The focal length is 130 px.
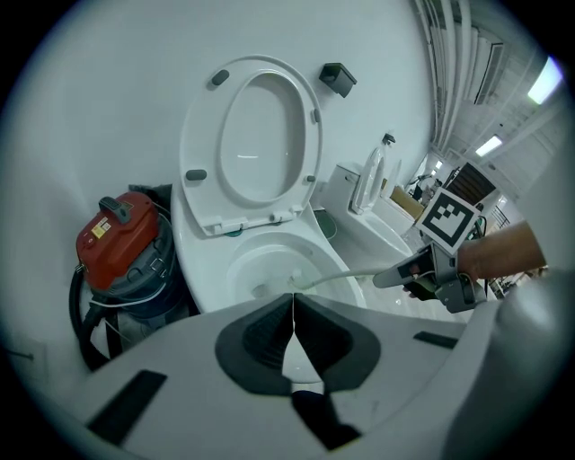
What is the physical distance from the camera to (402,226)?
1.45 m

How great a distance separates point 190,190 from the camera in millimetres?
218

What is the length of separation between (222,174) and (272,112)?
0.20 m

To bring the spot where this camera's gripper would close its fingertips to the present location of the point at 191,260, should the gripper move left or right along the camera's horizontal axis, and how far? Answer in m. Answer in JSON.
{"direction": "left", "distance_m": 0.204}

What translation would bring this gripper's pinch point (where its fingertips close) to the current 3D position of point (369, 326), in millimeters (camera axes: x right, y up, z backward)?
(33, 2, 55)

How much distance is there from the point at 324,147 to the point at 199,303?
3.339 ft

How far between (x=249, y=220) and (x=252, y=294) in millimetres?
283

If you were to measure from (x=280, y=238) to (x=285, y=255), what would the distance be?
6.9 centimetres

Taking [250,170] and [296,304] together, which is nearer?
[296,304]

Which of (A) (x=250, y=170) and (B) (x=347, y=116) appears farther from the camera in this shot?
(B) (x=347, y=116)

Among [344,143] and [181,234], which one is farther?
[344,143]

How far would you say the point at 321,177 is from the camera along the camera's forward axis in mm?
1017

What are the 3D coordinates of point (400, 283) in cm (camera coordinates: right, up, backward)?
(17.0, -8.7, -16.9)

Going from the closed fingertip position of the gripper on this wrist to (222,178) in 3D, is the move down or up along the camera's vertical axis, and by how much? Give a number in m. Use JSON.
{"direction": "up", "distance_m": 0.155}

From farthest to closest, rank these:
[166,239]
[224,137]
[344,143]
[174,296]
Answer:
[344,143]
[174,296]
[166,239]
[224,137]

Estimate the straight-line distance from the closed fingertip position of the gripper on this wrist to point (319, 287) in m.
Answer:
0.35

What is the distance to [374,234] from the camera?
2.376 ft

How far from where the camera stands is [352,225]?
805mm

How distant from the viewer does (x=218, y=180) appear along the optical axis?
249 mm

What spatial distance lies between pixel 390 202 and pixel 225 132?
6.413 feet

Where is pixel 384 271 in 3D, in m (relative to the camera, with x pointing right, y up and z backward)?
(0.157, -0.074, -0.197)

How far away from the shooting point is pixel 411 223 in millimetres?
1392

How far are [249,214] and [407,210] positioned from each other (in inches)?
97.13

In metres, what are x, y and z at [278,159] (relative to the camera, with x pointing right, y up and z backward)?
(-0.036, 0.189, -0.348)

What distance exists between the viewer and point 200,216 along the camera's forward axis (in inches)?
10.06

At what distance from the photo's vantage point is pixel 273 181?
370mm

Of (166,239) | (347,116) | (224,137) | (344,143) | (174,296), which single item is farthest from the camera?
(344,143)
